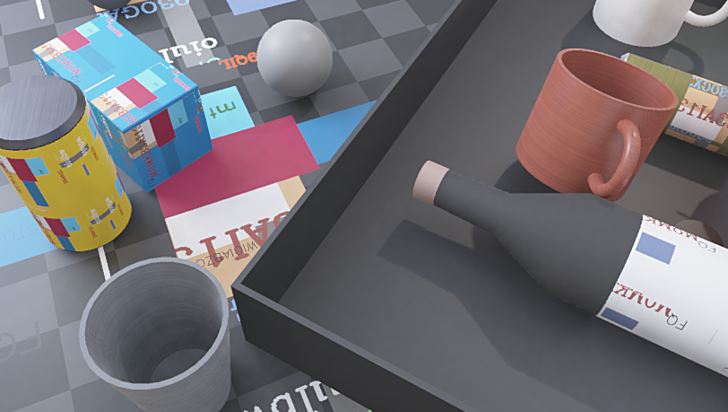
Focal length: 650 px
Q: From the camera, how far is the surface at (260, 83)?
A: Around 0.608 meters
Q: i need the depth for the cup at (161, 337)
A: Around 0.426 meters
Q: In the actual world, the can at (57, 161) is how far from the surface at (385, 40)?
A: Around 0.346 meters
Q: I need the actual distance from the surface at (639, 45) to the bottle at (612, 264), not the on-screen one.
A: Around 0.326 meters
